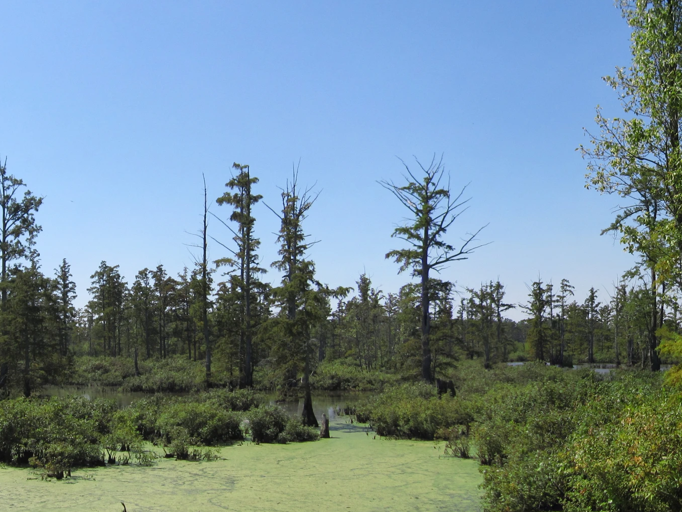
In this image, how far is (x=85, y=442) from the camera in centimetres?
1591

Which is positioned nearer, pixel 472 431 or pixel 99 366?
pixel 472 431

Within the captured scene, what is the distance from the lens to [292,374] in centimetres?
3081

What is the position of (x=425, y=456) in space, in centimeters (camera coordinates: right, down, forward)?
(217, 498, 1681)

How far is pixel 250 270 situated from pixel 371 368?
20.3 m

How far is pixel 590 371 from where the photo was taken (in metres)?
22.6

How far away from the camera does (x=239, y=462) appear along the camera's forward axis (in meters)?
16.4

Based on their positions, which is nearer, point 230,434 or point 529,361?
point 230,434

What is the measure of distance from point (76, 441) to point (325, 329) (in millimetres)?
51005

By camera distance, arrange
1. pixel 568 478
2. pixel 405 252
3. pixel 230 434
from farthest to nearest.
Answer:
pixel 405 252 → pixel 230 434 → pixel 568 478

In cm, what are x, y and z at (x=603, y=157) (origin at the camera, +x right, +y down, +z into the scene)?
(512, -191, 1255)

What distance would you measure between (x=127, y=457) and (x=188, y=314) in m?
43.7

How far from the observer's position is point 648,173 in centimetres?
1218

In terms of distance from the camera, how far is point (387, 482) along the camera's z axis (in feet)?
44.4

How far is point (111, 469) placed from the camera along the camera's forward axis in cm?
1508

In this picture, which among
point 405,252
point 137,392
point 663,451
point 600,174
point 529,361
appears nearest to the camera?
point 663,451

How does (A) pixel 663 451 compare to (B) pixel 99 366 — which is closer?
(A) pixel 663 451

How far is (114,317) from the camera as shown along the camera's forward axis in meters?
62.0

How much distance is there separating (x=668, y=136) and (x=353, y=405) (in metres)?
20.1

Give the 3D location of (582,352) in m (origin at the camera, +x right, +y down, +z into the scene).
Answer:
(28.17, 11.22, 75.61)

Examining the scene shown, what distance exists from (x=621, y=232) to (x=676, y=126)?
2.28 meters

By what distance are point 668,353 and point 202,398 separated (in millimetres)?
16510

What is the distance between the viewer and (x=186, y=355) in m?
57.5
